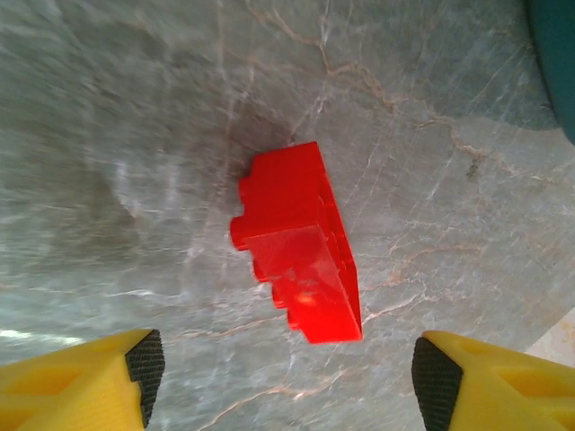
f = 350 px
estimated depth of the brick at (301, 242) (cm):
9
the point at (133, 70) z-depth (cm):
8
depth reading for the point at (314, 155) (cm):
10
distance from camera to the point at (556, 65) (cm):
12
camera-to-point at (480, 356) distance (cm):
7
